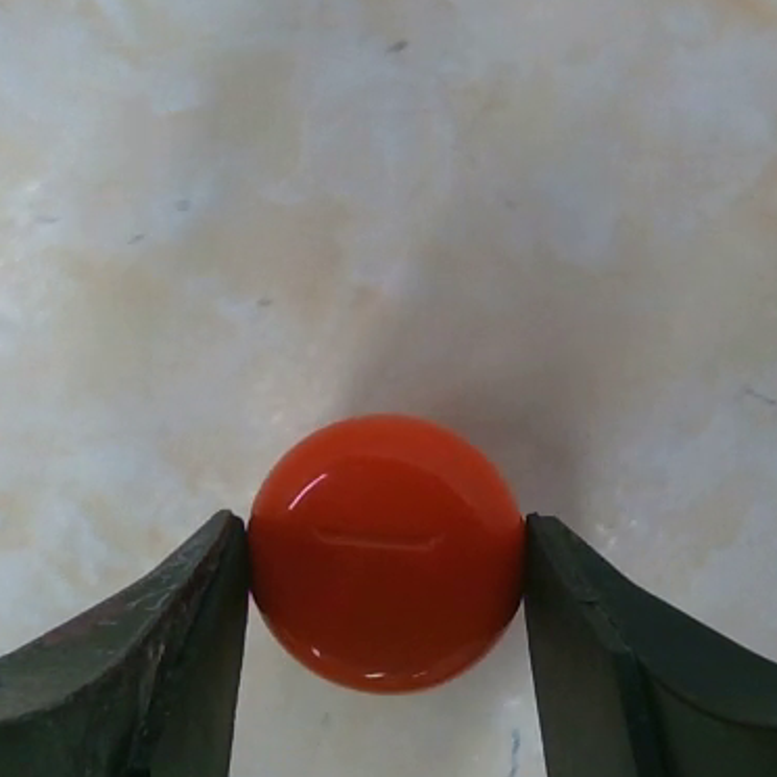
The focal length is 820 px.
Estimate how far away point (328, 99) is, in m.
0.17
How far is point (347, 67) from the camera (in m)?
0.16
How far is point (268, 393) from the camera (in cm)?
17.4
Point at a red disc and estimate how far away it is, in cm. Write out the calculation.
Pixel: (385, 527)
Edges: (385, 416), (385, 692)
Size in pixels = 692 − 416 = 276 px
True size ≈ 4.7 cm
Depth = focal length × true size ÷ size in pixels = 820 × 4.7 ÷ 276 = 14.0 cm
